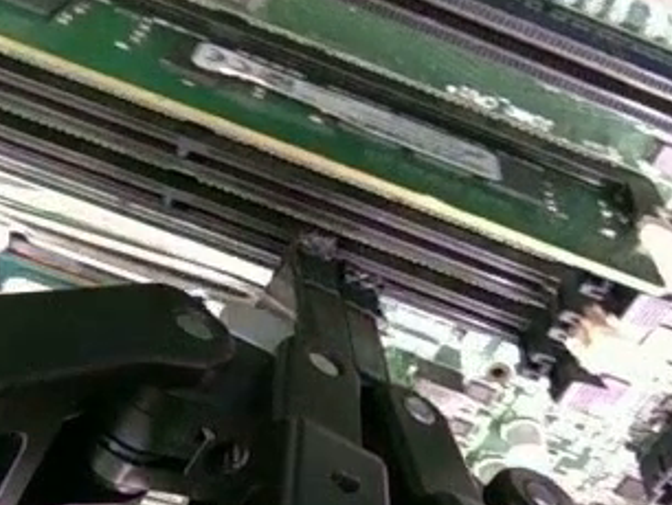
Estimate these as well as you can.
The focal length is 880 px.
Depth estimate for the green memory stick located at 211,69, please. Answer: About 12.6 cm.
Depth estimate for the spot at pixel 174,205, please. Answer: About 15.8 cm.
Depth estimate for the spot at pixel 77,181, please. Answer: About 15.8 cm.
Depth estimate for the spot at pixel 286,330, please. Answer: About 13.1 cm.
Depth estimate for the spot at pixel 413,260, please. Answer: About 16.3 cm.
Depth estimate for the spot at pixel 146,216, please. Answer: About 16.2 cm.
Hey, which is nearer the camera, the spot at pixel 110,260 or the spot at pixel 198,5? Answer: The spot at pixel 198,5, by the look of it.
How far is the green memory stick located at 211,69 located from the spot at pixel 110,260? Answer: About 5.4 cm apart.
